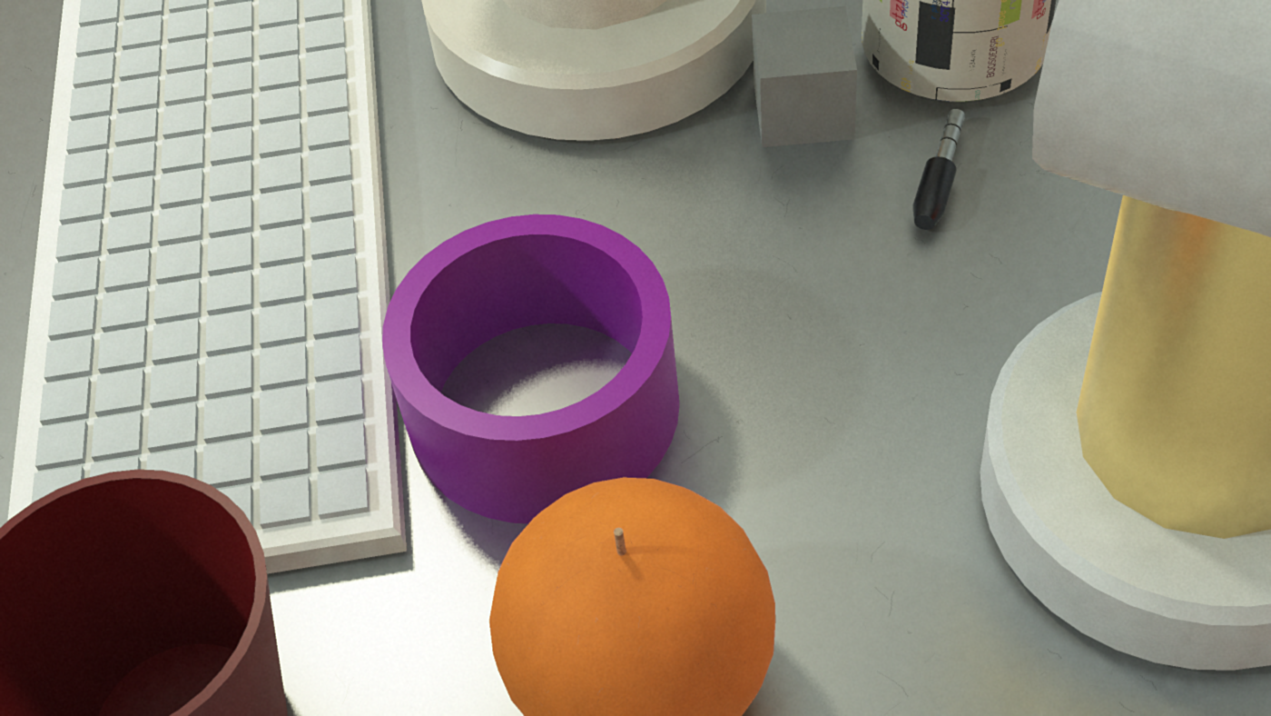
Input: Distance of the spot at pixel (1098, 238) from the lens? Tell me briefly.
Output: Around 0.615 m.
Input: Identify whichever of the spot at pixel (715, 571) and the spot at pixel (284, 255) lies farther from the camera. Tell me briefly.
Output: The spot at pixel (284, 255), by depth.
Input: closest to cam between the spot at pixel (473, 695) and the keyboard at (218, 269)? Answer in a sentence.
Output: The closer one is the spot at pixel (473, 695).
